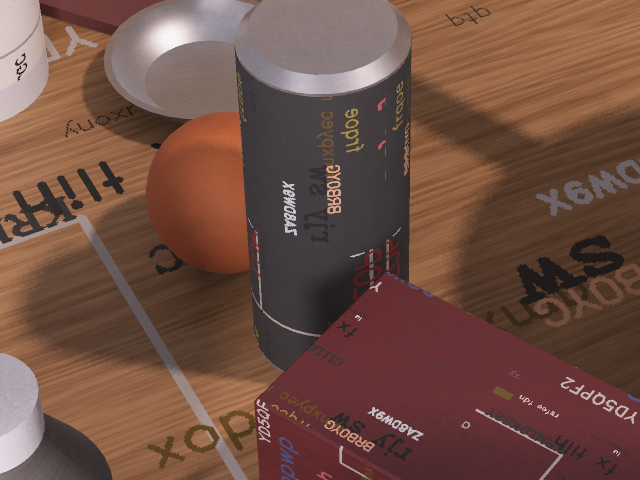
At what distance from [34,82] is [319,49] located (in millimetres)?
221

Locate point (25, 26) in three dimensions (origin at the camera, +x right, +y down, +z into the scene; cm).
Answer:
(-11.2, -8.1, 75.0)

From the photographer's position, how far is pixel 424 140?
29.60 inches

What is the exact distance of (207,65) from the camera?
0.781 meters

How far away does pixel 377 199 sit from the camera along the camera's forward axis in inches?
23.88

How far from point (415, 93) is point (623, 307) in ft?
0.448

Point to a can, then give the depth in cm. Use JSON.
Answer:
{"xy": [322, 160], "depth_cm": 58.8}

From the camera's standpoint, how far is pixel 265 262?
0.631 metres

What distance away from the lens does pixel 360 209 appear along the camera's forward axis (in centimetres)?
60.5

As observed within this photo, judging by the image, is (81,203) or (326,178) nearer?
(326,178)

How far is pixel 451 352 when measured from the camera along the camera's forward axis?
56.6 cm

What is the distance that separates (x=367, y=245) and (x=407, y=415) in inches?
3.30

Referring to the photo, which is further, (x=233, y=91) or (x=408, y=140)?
(x=233, y=91)

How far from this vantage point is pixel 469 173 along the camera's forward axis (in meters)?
0.738

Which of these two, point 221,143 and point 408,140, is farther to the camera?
point 221,143

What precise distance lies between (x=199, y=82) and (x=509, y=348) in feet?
0.817

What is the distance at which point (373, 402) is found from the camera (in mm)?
553

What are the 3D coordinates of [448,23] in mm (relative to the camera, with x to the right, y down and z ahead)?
(52, -88, 803)
